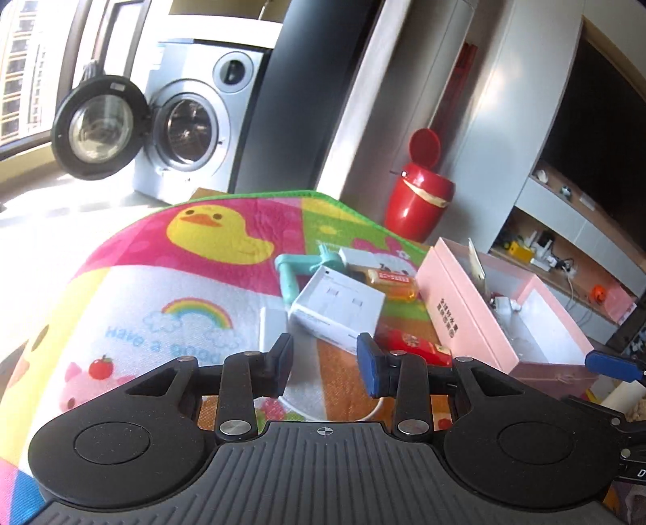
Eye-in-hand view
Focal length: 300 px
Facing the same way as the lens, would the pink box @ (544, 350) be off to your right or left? Right
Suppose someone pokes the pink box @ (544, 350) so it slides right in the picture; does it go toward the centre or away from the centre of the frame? Away from the centre
